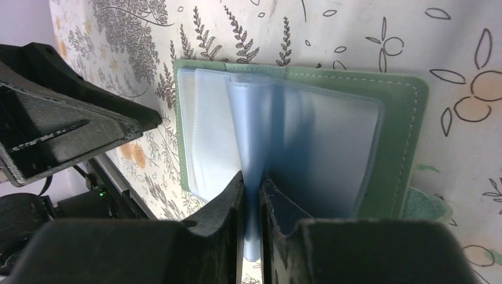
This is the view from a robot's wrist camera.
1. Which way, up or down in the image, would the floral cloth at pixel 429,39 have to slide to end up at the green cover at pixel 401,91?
down
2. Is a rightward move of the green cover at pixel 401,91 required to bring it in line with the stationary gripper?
no
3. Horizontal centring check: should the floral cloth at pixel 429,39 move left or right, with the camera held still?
left
